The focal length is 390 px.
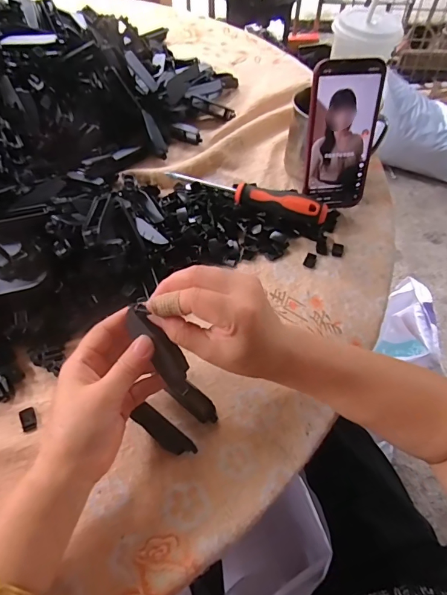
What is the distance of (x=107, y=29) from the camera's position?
0.53 metres

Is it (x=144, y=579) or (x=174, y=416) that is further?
(x=174, y=416)

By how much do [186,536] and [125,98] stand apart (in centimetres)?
50.8

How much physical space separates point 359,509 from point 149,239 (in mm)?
435

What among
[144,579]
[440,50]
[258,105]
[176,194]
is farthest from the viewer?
[440,50]

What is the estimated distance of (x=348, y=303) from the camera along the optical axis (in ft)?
1.35

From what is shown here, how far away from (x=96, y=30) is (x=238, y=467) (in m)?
0.58

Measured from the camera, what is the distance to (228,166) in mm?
519

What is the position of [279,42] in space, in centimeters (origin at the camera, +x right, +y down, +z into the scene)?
(23.3, -106.3, 160.9)

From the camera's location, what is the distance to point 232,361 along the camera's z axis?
287 mm

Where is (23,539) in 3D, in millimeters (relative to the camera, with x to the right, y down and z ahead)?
(-122, 147, 235)

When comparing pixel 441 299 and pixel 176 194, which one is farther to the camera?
pixel 441 299

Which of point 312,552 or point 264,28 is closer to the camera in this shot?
point 312,552

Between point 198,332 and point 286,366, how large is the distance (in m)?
0.08

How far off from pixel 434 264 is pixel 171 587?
132.6 cm

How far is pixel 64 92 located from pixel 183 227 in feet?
0.81

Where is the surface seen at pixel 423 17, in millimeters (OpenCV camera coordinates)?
(801, -1125, 1550)

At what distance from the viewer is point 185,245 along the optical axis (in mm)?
430

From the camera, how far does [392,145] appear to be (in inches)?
56.18

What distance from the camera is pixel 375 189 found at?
0.50 meters

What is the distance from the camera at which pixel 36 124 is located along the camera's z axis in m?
0.46

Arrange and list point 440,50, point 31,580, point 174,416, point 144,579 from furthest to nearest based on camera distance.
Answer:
point 440,50, point 174,416, point 144,579, point 31,580

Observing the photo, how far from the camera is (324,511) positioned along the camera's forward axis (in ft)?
1.67
